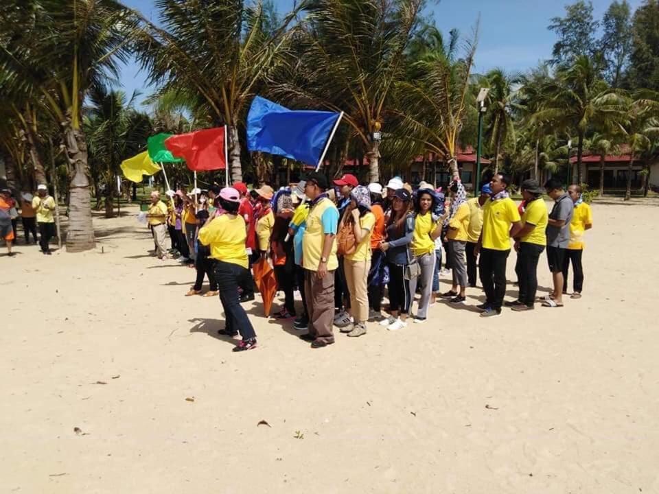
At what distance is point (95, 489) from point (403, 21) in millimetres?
12589

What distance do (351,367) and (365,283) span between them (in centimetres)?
110

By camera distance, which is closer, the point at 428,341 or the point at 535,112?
the point at 428,341

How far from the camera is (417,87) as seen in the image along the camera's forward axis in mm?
14797

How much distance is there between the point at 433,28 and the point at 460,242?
1887 cm

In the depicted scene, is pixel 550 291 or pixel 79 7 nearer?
pixel 550 291

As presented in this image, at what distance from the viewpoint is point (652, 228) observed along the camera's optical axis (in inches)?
622

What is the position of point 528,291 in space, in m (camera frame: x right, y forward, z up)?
(2.58, 6.50, -0.58)

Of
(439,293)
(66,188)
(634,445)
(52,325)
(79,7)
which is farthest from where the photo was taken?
(66,188)

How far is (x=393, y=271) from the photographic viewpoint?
6.01m

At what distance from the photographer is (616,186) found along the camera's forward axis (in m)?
44.0

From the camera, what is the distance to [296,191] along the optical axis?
6.40 m

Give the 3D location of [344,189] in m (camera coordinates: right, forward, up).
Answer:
(0.16, 5.57, 0.64)

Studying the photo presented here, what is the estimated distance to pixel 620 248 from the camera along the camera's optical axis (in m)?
11.7

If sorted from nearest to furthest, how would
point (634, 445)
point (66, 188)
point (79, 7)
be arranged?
1. point (634, 445)
2. point (79, 7)
3. point (66, 188)

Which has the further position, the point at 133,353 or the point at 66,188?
the point at 66,188

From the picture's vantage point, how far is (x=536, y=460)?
3.19m

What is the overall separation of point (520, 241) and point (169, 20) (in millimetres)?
9601

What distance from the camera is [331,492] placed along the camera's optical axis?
2891 mm

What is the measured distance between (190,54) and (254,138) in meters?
5.25

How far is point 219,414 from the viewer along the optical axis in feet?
12.5

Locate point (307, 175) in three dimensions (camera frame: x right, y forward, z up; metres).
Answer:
(-0.22, 5.20, 0.74)

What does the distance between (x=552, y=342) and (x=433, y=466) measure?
282 centimetres
